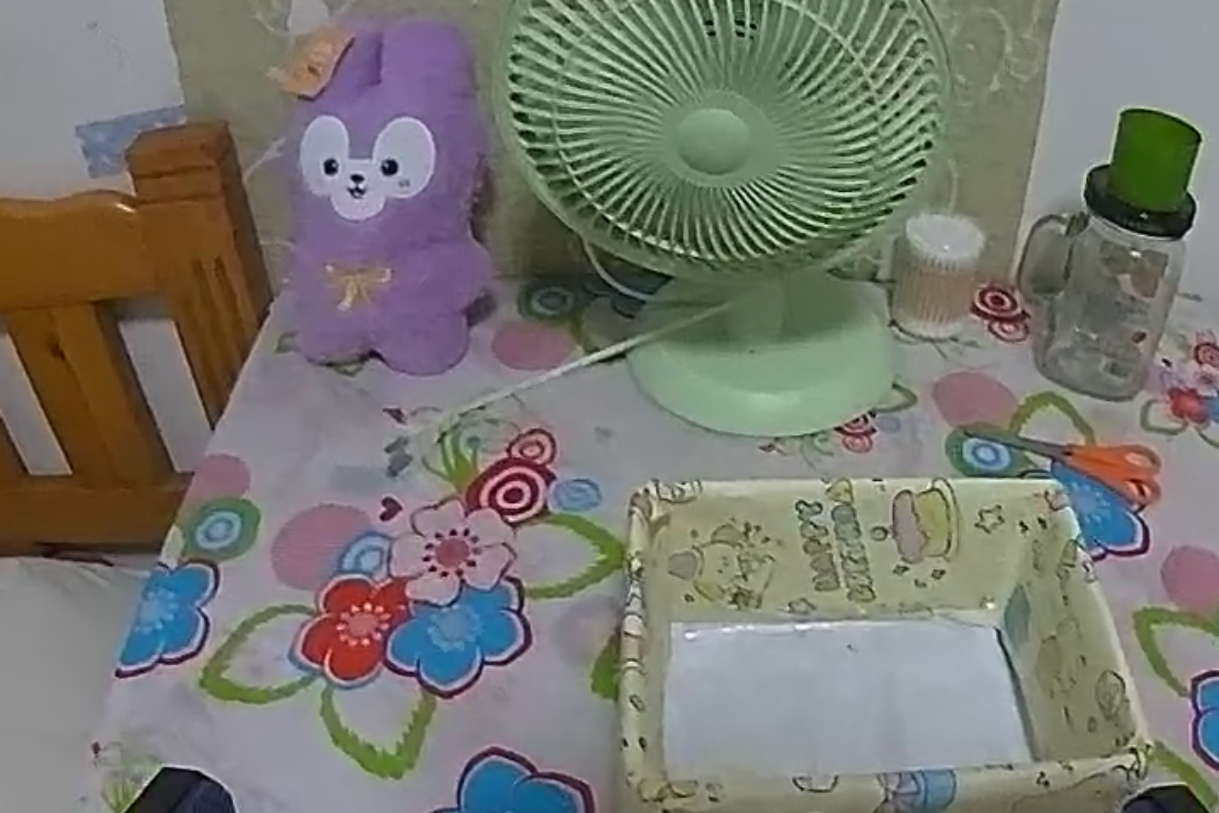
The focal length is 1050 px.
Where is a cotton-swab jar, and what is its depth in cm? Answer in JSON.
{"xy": [939, 278], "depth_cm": 66.2}
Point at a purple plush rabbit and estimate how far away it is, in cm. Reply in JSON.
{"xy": [383, 227], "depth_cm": 60.4}
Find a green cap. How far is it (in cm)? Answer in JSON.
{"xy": [1155, 157], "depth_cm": 53.8}
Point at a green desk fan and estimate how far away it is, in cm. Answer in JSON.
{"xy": [730, 138], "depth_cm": 44.5}
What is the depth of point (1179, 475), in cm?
59.6
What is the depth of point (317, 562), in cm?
54.9
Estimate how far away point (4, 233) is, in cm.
65.3
